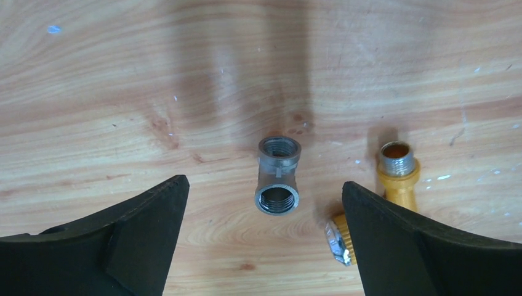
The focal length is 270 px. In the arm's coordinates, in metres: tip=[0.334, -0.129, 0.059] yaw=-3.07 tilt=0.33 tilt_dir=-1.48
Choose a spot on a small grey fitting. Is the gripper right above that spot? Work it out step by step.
Small grey fitting: at (276, 198)
Going straight down, the gripper lands at: (264, 183)
Gap right in the picture ≈ 0.007 m
Gap up in the picture ≈ -0.013 m
Picture right, in the arm's axes = (cos(yaw), sin(yaw)) = (cos(-3.07), sin(-3.07)) = (-0.997, -0.072)
Picture up, in the arm's axes = (-sin(yaw), cos(yaw)) = (0.072, -0.997)
Move = gap right × picture right + gap up × picture up = 0.007 × (-0.997, -0.072) + (-0.013) × (0.072, -0.997) = (-0.008, 0.012) m
New position = tip + move = (0.334, -0.129) + (-0.008, 0.012) = (0.326, -0.117) m
Distance to move = √((-0.008)² + 0.012²) = 0.014 m
Lined up (within 0.02 m)? 0.014 < 0.02, so yes
